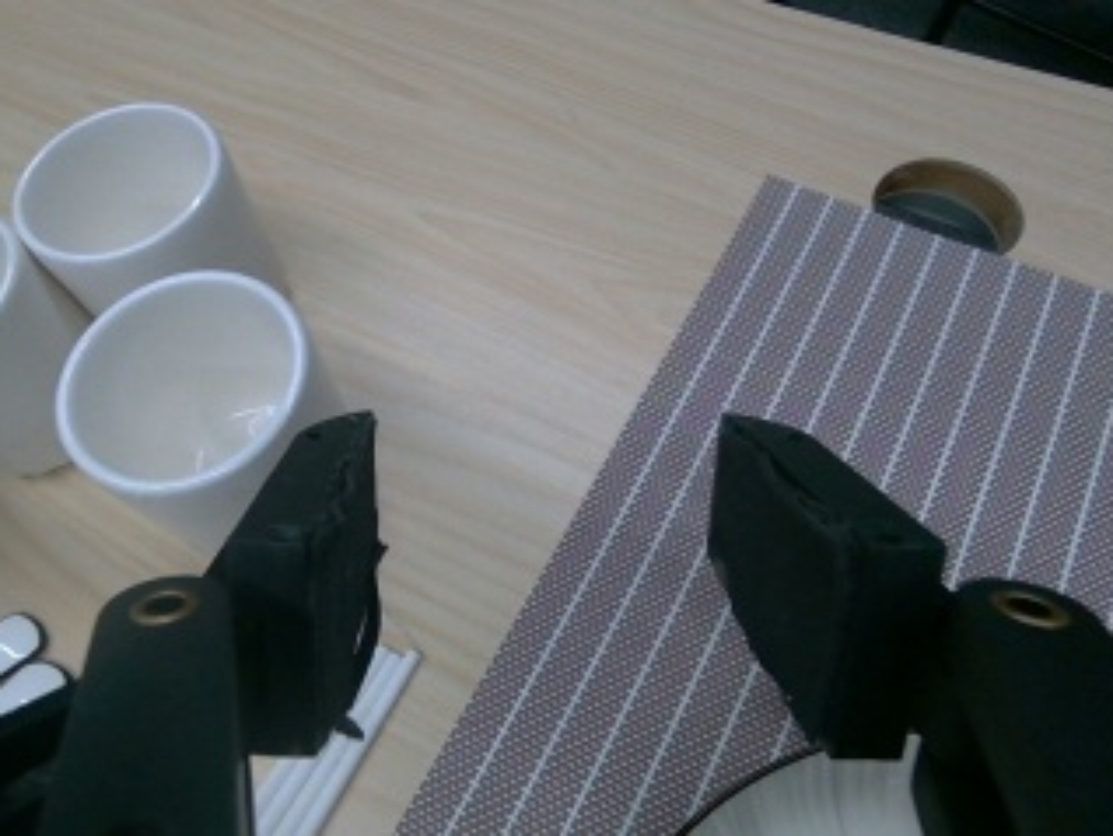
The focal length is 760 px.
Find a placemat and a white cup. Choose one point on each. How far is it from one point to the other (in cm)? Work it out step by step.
Placemat: pixel (1002, 390), depth ≈ 23.6 cm
White cup: pixel (131, 201), depth ≈ 24.9 cm
Offset in the image plane ≈ 28.5 cm
Depth offset = 24.9 − 23.6 = 1.3 cm
Straight-line distance = √(offset in the image plane² + depth offset²) = √(28.5² + 1.3²) = 28.5 cm
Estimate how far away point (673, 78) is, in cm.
31.4
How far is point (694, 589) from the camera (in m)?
0.217
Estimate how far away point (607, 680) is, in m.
0.208
